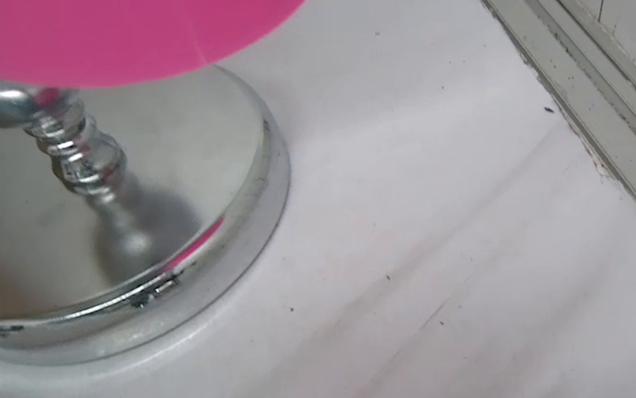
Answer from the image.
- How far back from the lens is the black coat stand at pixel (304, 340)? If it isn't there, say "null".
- null
